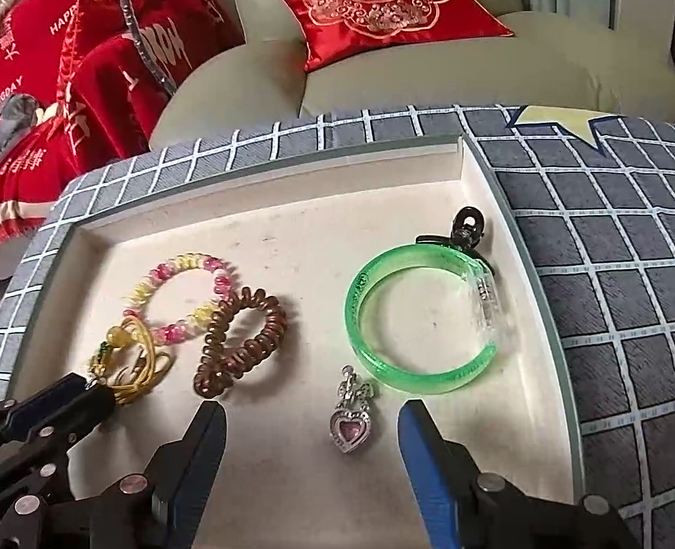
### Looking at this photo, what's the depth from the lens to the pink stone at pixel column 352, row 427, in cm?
15.2 centimetres

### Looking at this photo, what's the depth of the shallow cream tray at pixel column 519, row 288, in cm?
16.0 centimetres

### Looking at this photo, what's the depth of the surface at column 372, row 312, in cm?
18.7 centimetres

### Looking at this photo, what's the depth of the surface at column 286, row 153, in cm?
29.8 centimetres

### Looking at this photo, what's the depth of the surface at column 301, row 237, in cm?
22.6 centimetres

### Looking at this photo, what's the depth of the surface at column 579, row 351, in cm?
15.6 centimetres

